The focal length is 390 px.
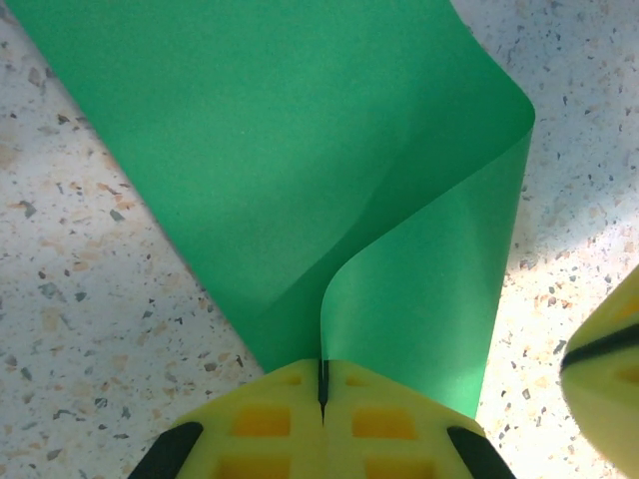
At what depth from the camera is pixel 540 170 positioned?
115 mm

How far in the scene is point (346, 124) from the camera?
0.098m

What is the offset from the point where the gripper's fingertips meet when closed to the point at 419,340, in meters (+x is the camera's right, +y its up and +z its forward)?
(0.025, 0.007, 0.009)

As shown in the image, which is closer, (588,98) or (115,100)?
(115,100)

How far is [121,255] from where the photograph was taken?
86 mm

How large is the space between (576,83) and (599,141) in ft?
0.064

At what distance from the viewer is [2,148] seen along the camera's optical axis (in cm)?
8.0

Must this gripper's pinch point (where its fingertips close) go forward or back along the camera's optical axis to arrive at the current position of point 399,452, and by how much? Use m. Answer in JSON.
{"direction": "back", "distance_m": 0.036}

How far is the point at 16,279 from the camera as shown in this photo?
0.081 meters

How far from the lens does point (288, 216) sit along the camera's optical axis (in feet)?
0.310

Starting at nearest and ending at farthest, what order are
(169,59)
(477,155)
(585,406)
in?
(585,406) → (169,59) → (477,155)

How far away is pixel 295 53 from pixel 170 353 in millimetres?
77

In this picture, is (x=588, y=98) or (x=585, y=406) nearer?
(x=585, y=406)

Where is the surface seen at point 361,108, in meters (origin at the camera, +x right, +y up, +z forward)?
(0.011, 0.033, 0.099)

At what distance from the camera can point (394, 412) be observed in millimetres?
69

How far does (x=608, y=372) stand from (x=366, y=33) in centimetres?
8.9

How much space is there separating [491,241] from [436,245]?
0.018 m

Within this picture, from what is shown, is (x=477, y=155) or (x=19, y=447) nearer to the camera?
(x=19, y=447)

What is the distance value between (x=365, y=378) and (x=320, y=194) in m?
0.044

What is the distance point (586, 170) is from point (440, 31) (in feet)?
0.207

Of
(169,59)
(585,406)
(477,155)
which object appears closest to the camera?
(585,406)

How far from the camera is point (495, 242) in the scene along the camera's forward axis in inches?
4.27

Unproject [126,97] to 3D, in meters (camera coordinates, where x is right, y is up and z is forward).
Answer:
(-0.042, 0.031, 0.085)

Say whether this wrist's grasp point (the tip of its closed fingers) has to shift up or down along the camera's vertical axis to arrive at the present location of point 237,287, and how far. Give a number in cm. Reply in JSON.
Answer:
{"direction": "up", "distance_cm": 2.3}

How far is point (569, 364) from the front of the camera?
0.068 metres

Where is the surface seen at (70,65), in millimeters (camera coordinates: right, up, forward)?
(-53, 37, 82)

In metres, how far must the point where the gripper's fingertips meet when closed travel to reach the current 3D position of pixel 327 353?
0.007
